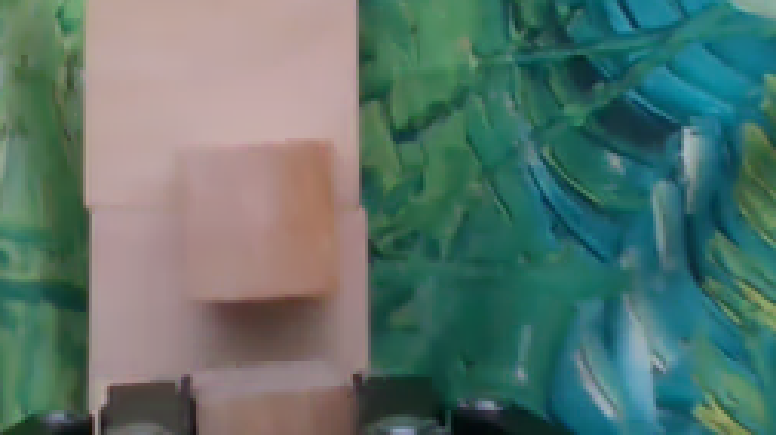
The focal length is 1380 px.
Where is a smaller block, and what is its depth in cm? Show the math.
Position in the image: (256, 188)
Edges: (254, 146), (262, 299)
Size in the image = √((262 - 254)² + (299 - 146)²) = 153 px
Physical size ≈ 3.0 cm
Depth = focal length × physical size / size in the image = 1380 × 3.0 / 153 = 27.1 cm
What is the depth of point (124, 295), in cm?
30.3
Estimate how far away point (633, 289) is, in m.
0.357
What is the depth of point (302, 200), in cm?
27.4
